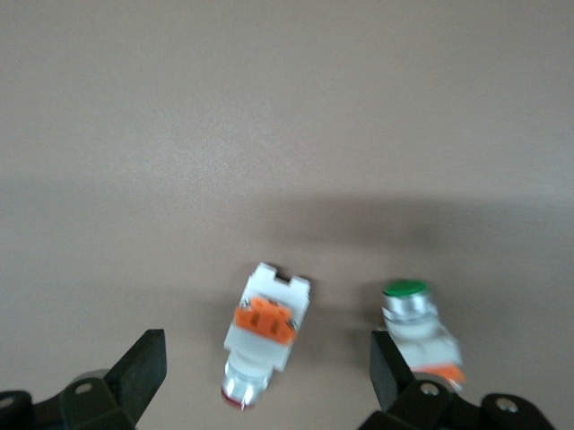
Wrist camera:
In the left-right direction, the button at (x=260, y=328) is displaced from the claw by 7 mm to the left.
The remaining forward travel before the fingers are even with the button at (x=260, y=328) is 36 mm.
